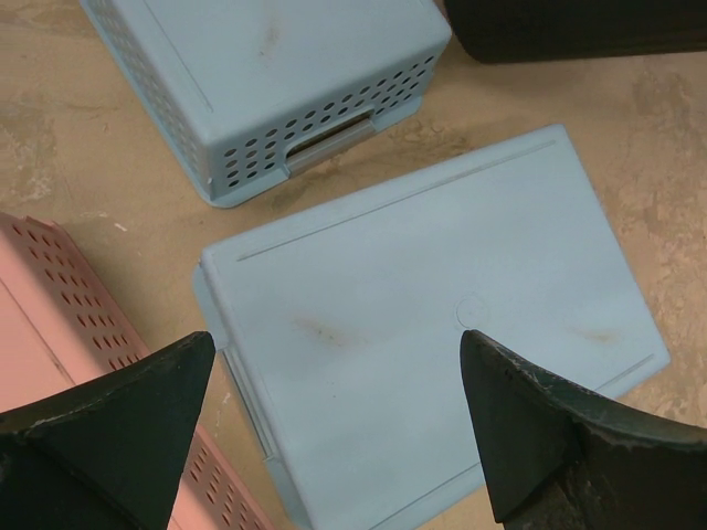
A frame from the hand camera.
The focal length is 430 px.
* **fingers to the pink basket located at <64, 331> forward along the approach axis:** 3.6cm
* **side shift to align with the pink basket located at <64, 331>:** left: 13.4cm
